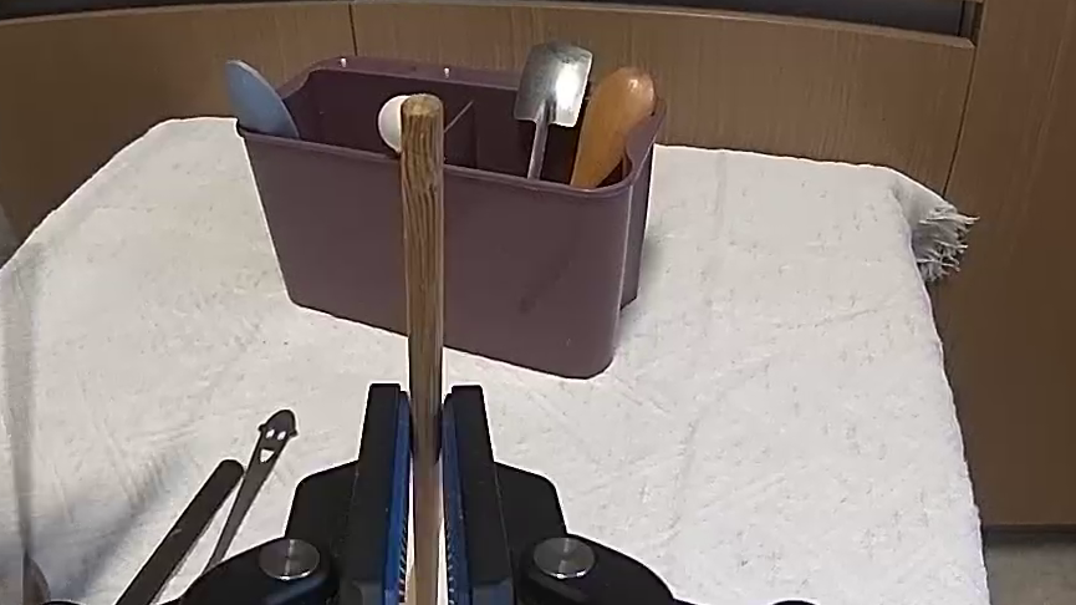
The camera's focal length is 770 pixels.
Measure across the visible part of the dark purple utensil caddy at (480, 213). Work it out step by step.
Real span: about 18.3 cm
Edge pixels: (253, 171), (640, 244)
Span in pixels = sqrt((640 - 253)^2 + (244 - 171)^2) = 394 px
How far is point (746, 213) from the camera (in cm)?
43.5
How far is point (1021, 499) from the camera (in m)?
0.573
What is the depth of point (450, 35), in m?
0.533
